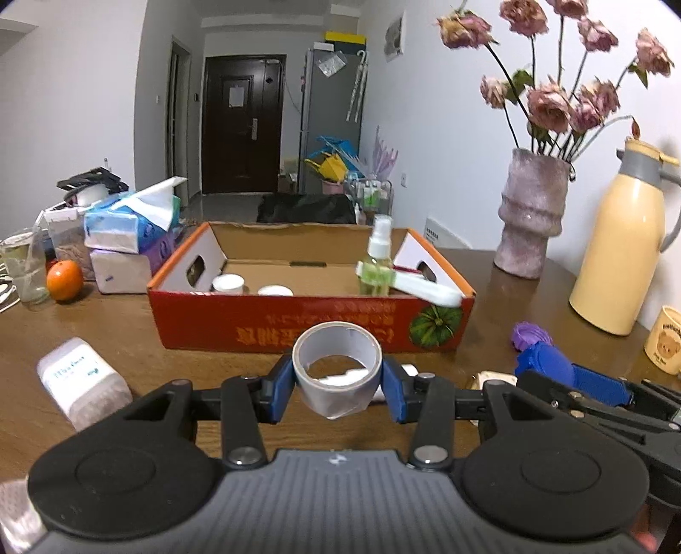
How far away from the viewer does the red cardboard box near x=273, y=324 sit? (in feet) A rough figure will do. Digits only. 1
Okay, the spot at x=270, y=349 versus the spot at x=295, y=120: which one's closer to the camera? spot at x=270, y=349
The brown table near x=128, y=337 and the spot at x=509, y=203: distance? (in feet) A rough figure will do. Digits only. 2
the depth at the brown table near x=128, y=337? (in feet) A rough figure will do. Digits only. 1
I want to know how far the spot at x=295, y=120 is from the red cardboard box near x=273, y=324. (in feet) A rough figure will do. Digits only. 15
Find the depth of the spot at x=167, y=125. (in feet) A rough figure will do. Digits only. 9
closest to cam between the spot at x=161, y=87 and the spot at x=509, y=203? spot at x=509, y=203
Assess if the spot at x=238, y=43 is at a larger distance from the camera than the spot at x=118, y=116. Write 1 for yes and 0 for no. 1
